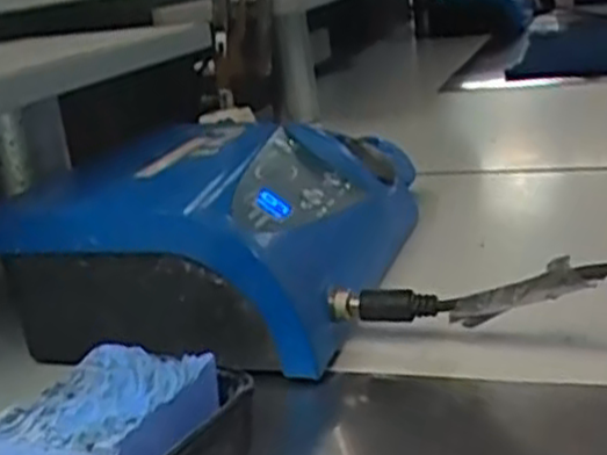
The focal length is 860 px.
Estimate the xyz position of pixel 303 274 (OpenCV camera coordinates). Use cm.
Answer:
(0.0, 2.1, 38.4)

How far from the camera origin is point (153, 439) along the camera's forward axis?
27.6 centimetres

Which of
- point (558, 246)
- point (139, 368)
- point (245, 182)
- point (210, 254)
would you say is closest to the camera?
point (139, 368)

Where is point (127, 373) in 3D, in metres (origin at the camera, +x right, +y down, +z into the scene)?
(-0.065, 0.054, 0.320)

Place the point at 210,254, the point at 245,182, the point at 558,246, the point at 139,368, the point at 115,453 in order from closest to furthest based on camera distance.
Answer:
the point at 115,453
the point at 139,368
the point at 210,254
the point at 245,182
the point at 558,246

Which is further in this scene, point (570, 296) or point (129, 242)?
point (129, 242)

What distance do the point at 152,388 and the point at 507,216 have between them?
0.463 m

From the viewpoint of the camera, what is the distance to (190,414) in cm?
29.1

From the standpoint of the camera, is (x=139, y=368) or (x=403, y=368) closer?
(x=139, y=368)

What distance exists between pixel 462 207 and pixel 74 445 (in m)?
0.486

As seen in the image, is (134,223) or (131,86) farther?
(131,86)

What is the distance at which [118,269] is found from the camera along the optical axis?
0.387m

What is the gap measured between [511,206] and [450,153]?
1.121 feet

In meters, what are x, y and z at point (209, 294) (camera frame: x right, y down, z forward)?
(-0.041, 0.029, 0.376)

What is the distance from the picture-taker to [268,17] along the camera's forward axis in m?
0.770

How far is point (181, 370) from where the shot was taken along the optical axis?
308 millimetres

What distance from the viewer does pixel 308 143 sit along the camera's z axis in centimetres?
49.6

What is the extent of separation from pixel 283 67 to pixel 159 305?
580 mm

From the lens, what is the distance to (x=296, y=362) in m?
0.369

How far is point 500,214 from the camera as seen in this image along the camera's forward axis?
2.328 feet

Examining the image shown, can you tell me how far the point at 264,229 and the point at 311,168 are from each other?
98 mm

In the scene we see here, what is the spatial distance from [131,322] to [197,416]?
0.374 feet

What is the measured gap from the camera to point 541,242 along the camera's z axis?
2.424ft
